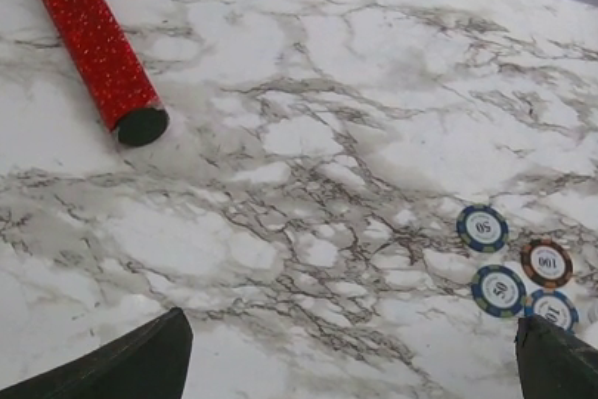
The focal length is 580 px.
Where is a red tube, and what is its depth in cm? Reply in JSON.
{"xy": [114, 76], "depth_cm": 38.2}
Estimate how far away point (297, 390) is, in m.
0.342
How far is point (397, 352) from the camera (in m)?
0.366
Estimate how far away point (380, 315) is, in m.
0.376
